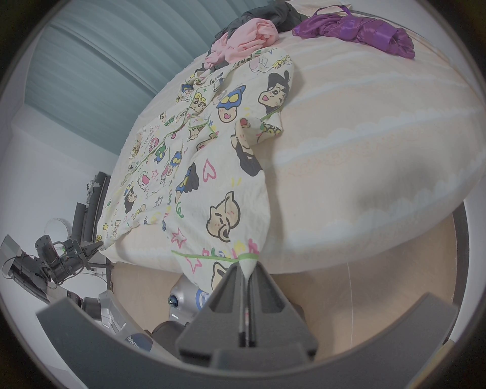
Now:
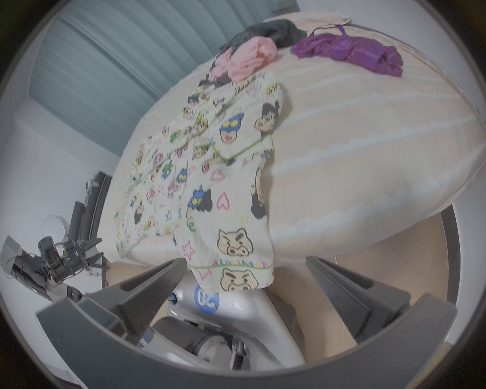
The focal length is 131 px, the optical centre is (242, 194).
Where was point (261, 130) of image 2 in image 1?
[266, 105]
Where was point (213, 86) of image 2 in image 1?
[208, 70]
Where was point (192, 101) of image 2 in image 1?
[186, 89]
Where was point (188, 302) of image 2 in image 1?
[189, 305]
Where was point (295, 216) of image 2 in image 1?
[321, 216]
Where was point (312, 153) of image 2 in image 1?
[337, 132]
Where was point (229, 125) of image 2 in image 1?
[228, 101]
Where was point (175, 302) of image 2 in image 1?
[176, 305]
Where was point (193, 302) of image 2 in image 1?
[195, 305]
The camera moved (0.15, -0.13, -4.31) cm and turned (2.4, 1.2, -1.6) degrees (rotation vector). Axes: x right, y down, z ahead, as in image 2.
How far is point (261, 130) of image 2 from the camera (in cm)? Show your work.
Match in image 1: (266, 105)
Lens distortion: too large to triangulate
Depth ≈ 18.2 cm
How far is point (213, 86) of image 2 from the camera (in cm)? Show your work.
Match in image 1: (208, 70)
Lens distortion: too large to triangulate
Depth ≈ 30.0 cm
